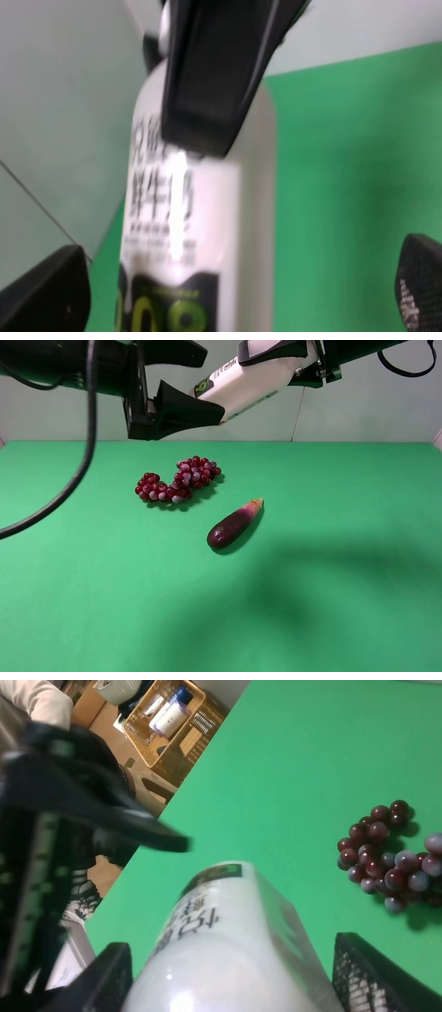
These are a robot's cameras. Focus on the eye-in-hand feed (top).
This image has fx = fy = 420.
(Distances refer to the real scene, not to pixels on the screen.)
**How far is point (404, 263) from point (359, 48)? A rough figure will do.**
approximately 55cm

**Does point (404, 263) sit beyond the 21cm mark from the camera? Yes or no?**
no

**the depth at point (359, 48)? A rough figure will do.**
approximately 59cm

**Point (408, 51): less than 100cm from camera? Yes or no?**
yes

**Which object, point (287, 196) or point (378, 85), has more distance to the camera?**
point (378, 85)

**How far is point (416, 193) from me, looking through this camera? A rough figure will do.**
approximately 41cm

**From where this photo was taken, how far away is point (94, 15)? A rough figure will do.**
approximately 64cm

